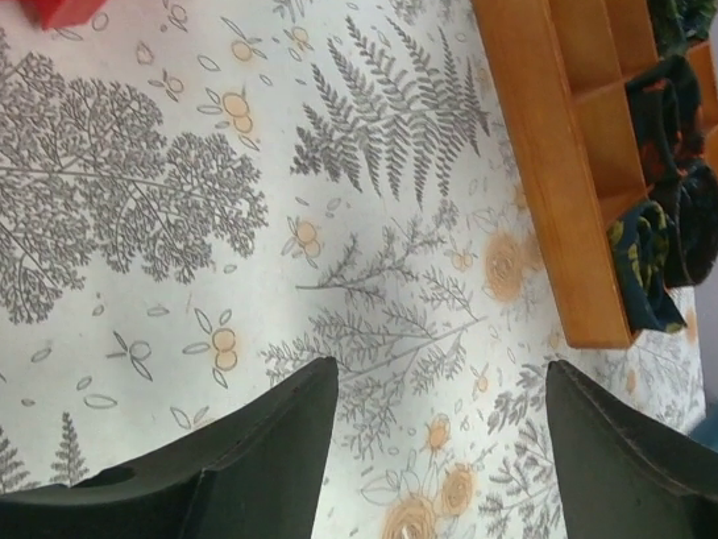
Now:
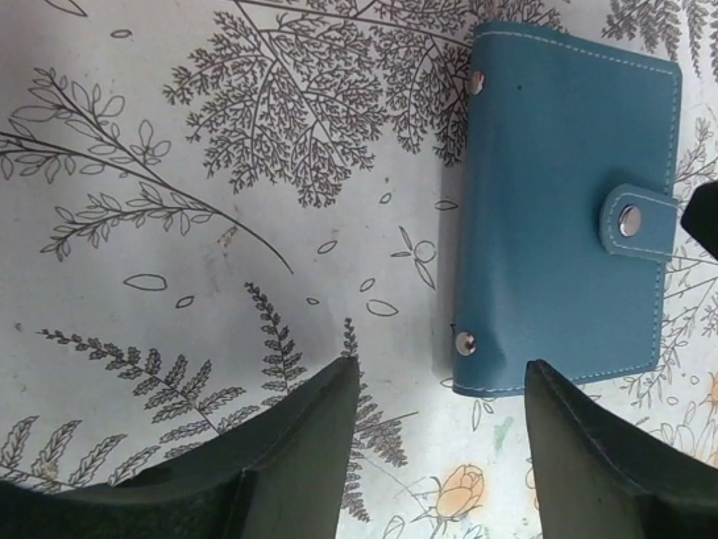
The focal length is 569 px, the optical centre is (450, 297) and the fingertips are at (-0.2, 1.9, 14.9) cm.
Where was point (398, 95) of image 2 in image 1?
[105, 228]
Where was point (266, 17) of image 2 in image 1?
out of view
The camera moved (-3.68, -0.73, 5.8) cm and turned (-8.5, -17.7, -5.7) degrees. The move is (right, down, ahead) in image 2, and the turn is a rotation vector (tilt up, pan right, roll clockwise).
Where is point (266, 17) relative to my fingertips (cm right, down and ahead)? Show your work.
Match in image 1: out of view, so can't triangulate
Depth ≈ 13.5 cm
Right of the camera = (x - centre x) · depth / focal length = (266 - 450) · 13.5 / 569 = -4.4 cm
Down from the camera = (y - centre y) · depth / focal length = (17 - 297) · 13.5 / 569 = -6.6 cm
From the fingertips = (right, down, depth) - fingertips = (-4.4, -6.6, 13.5) - (-0.2, 1.9, 14.9) = (-4.2, -8.5, -1.4) cm
If I closed now, would that point be between the fingertips? no
